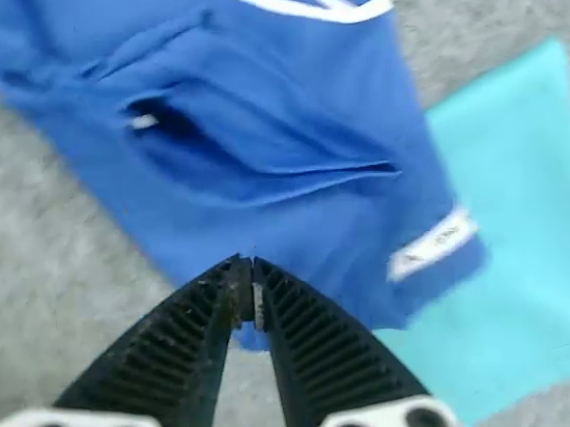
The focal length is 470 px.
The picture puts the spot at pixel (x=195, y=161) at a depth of 17.5 cm.
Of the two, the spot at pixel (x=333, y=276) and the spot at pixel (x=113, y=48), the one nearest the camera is the spot at pixel (x=113, y=48).
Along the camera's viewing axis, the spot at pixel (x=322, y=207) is 18.6 cm out.
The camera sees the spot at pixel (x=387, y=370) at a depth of 9.3 cm.
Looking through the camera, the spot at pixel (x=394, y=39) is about 17.4 cm away.
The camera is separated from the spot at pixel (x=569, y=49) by 22.4 cm.
